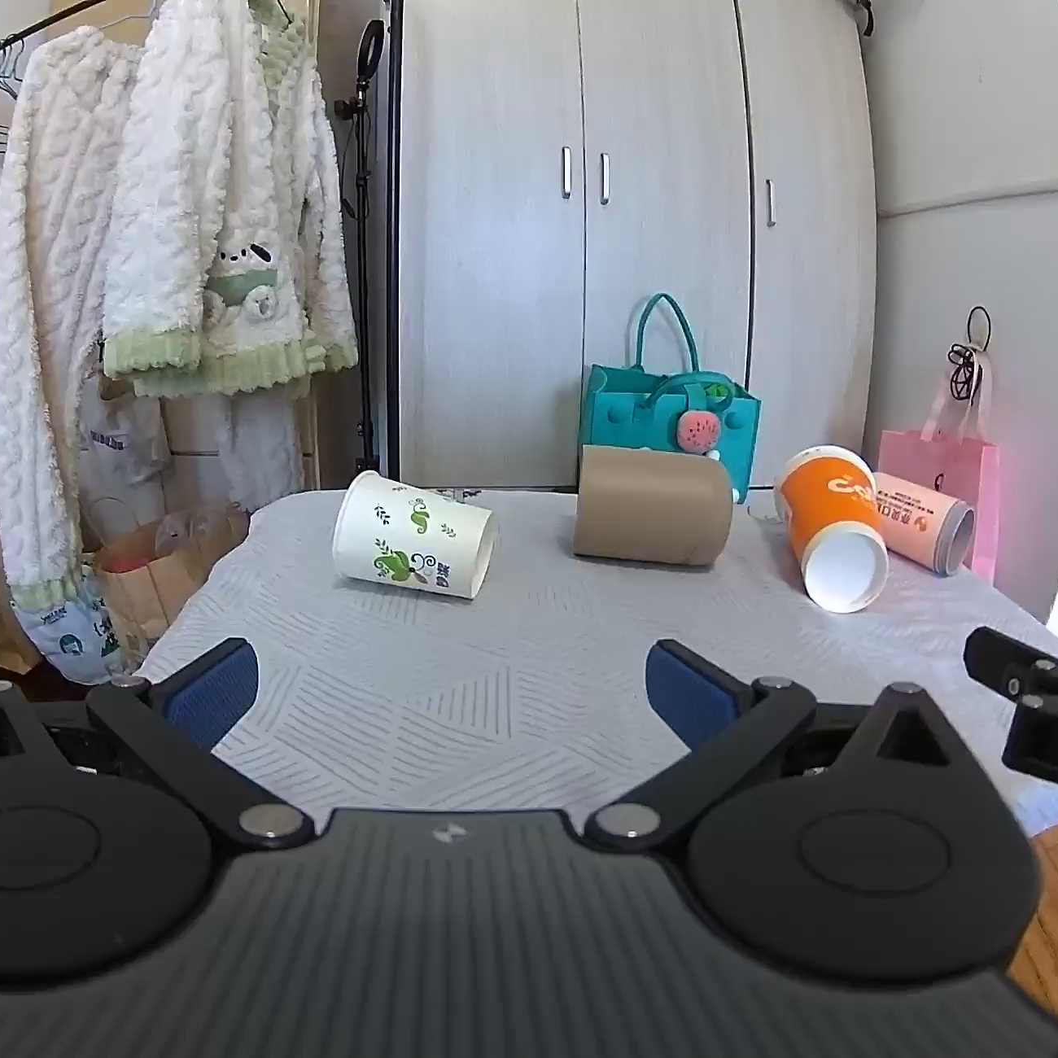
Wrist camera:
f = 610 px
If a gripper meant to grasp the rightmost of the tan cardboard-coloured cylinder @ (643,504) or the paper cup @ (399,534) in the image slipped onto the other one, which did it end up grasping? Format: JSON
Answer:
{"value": "the paper cup"}
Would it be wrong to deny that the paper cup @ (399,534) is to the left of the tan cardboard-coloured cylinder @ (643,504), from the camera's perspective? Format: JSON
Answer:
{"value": "yes"}
